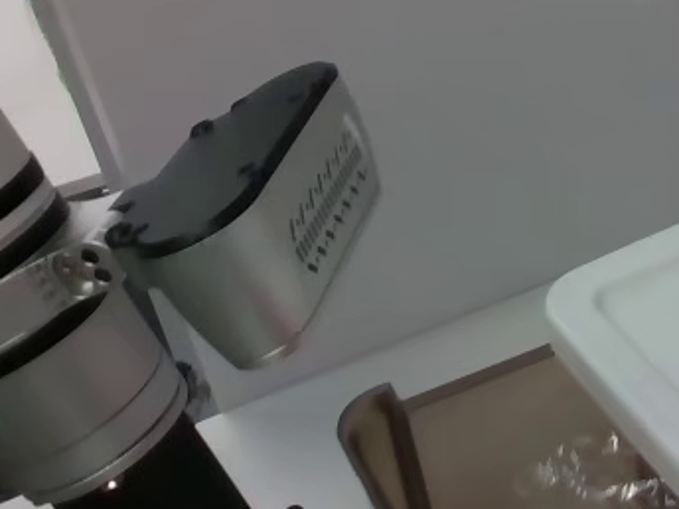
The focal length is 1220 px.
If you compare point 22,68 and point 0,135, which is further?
point 22,68

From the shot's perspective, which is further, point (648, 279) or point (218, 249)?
point (648, 279)

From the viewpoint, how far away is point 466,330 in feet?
2.941

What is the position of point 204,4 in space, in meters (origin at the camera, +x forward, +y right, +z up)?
(0.733, -0.080, 0.149)

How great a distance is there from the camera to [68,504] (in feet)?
1.181

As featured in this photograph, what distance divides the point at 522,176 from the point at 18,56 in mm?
767

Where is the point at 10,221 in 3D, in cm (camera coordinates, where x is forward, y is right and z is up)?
(32.8, -8.7, 0.9)

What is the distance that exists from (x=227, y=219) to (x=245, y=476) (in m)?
0.526

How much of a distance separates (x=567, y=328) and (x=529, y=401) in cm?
9.7

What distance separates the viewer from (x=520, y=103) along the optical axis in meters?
0.846

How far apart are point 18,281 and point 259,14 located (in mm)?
449

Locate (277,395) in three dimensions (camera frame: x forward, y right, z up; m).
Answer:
(0.861, -0.044, -0.099)

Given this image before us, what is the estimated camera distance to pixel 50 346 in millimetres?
335

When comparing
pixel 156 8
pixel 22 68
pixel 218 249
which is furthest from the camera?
pixel 22 68

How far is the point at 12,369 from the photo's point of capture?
333 millimetres

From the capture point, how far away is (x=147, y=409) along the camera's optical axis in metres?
0.357

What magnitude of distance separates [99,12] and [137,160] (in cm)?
10.0

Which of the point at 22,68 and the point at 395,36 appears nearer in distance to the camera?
the point at 395,36

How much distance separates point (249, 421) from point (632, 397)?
0.515 metres

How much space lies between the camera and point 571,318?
40.1cm

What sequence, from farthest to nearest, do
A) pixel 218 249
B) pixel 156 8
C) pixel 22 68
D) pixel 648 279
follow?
1. pixel 22 68
2. pixel 156 8
3. pixel 648 279
4. pixel 218 249

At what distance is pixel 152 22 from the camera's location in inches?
28.67

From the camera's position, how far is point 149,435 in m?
0.358
